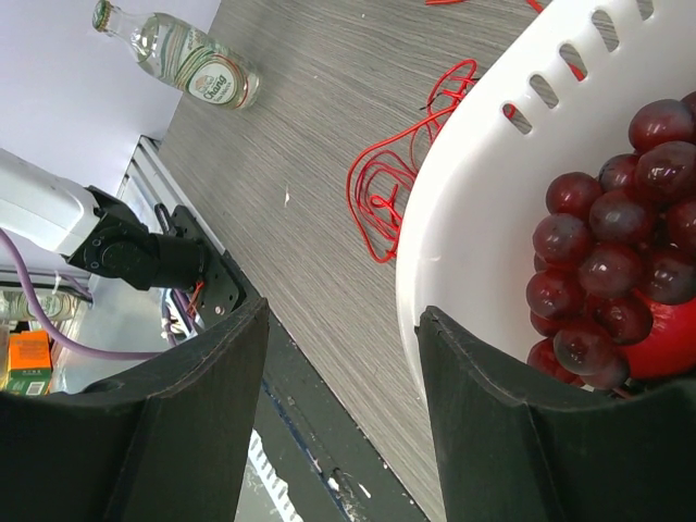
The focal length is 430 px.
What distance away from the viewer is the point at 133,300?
636 mm

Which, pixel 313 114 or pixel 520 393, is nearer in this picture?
pixel 520 393

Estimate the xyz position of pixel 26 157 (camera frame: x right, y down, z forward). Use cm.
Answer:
(-47.7, -15.3, 62.3)

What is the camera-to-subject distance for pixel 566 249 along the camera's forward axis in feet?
0.528

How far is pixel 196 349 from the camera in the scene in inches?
3.85

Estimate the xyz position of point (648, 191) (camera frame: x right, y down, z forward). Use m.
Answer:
(0.105, -0.024, 0.147)

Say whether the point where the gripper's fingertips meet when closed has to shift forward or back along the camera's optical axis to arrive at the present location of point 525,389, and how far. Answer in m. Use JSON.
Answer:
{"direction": "back", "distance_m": 0.075}

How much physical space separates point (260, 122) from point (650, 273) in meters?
0.427

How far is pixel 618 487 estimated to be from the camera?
1.78 inches

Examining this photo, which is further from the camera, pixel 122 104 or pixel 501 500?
pixel 122 104

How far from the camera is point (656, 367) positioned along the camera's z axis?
0.512 ft

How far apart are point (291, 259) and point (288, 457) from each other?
0.184 m

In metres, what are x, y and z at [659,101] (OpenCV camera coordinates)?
(0.113, -0.058, 0.153)

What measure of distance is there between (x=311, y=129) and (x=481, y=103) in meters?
0.303

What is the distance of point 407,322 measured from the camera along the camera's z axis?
158 millimetres

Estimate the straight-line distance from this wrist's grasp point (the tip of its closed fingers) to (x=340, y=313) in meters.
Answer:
0.223

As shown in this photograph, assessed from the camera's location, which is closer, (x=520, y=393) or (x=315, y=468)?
(x=520, y=393)

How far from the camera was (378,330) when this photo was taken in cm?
34.3

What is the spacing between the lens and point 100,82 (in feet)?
2.034

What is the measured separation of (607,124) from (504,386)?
0.457 ft

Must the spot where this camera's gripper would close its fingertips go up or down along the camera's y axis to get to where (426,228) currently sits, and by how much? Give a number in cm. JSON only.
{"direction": "up", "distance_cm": 2.9}

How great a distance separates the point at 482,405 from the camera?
3.11 inches

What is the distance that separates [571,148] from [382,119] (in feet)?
0.727

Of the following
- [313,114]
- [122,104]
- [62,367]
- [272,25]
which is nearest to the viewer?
[313,114]

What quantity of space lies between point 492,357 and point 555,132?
0.108m

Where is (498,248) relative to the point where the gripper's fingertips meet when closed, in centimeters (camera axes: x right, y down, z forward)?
(6.5, -2.3, 2.9)

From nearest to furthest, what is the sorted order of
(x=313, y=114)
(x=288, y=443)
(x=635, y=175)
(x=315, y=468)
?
(x=635, y=175), (x=315, y=468), (x=288, y=443), (x=313, y=114)
